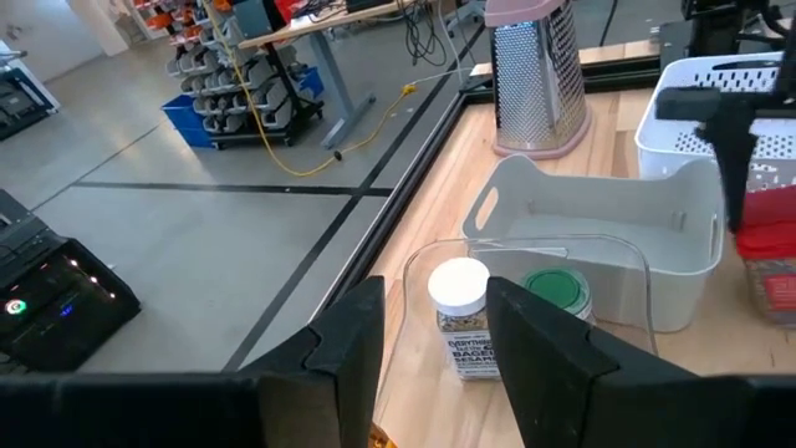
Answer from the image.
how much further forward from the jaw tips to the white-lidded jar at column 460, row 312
145 mm
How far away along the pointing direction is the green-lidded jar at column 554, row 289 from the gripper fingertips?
155 mm
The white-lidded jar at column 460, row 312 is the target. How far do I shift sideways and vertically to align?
right by 30 mm; down by 95 mm
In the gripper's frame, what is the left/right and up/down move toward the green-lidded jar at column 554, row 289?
right by 97 mm; down by 82 mm
